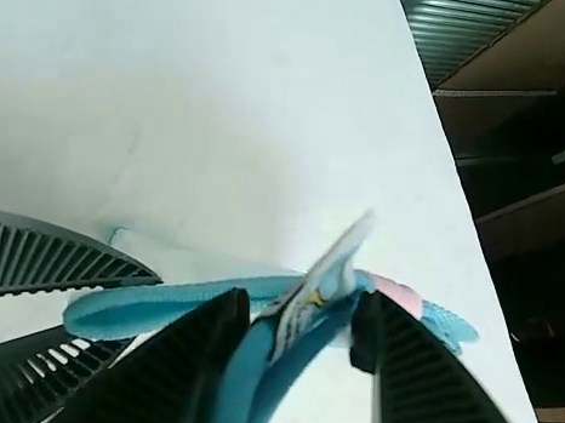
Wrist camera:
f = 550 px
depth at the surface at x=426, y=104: 55.4 centimetres
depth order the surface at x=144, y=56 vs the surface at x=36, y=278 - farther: the surface at x=144, y=56
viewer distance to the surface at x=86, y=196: 35.8 centimetres
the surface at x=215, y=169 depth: 41.1 centimetres
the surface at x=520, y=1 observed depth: 122.1 centimetres
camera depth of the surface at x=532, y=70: 154.8 centimetres
